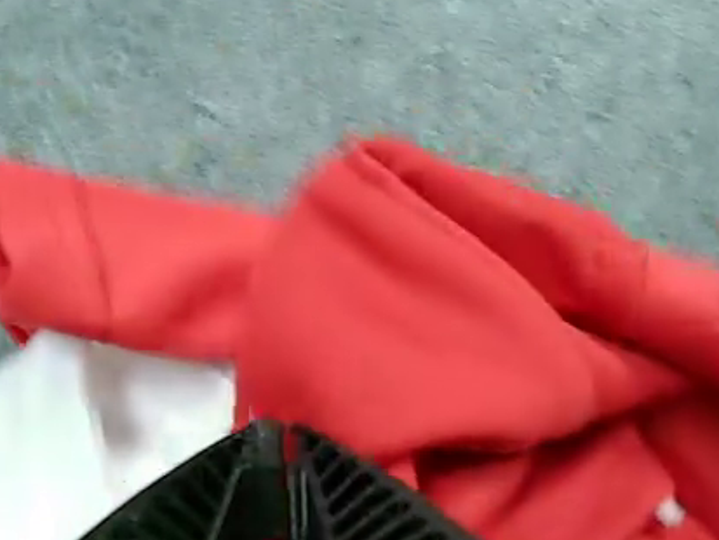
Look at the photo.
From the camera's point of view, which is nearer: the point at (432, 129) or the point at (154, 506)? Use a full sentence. Looking at the point at (432, 129) and the point at (154, 506), what sits nearer the lens is the point at (154, 506).
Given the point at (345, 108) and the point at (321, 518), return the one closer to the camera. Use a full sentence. Of the point at (345, 108) and the point at (321, 518), the shallower in depth is the point at (321, 518).
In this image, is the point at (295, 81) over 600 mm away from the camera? No.
